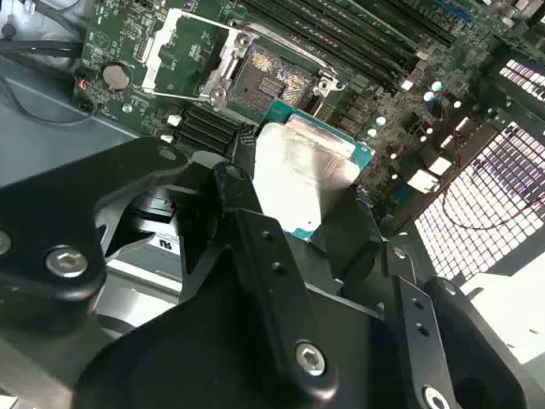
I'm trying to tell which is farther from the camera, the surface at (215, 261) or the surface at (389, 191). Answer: the surface at (389, 191)
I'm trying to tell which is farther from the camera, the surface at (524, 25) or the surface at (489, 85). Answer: the surface at (489, 85)
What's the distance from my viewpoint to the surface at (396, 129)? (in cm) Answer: 31.8 centimetres
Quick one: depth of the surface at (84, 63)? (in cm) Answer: 29.0 centimetres
